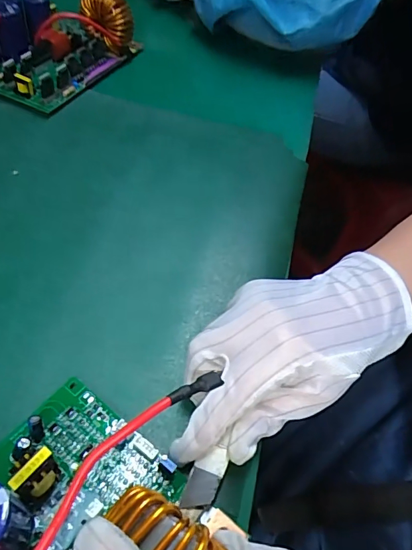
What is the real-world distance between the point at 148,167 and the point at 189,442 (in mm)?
260

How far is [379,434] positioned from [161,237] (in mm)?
245

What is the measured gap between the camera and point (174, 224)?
0.357 metres

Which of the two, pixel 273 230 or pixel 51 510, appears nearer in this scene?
pixel 51 510

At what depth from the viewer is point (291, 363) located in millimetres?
220

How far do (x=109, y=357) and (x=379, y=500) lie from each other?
22.3 cm

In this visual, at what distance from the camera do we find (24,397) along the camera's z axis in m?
0.248

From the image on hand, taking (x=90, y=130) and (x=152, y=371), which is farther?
(x=90, y=130)

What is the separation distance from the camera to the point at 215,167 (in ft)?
1.302

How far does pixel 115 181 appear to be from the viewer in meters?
0.385

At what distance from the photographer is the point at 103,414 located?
9.73 inches

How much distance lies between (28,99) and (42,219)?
0.161m

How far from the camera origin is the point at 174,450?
0.234 m

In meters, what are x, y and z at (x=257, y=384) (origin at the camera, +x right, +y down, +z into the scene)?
(0.028, 0.059, 0.221)

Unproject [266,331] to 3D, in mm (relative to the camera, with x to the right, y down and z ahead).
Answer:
(33, 31, 226)

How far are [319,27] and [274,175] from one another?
0.764 ft

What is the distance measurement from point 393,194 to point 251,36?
1.721 ft

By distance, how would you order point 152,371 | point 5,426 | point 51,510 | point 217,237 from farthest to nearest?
point 217,237
point 152,371
point 5,426
point 51,510

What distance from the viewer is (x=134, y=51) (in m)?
0.520

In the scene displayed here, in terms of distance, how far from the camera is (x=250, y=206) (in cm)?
38.0

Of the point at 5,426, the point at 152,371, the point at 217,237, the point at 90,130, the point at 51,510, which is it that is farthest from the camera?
the point at 90,130

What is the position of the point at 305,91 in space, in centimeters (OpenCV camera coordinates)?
(13.8, -25.6, 58.9)

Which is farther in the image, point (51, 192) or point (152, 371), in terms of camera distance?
point (51, 192)
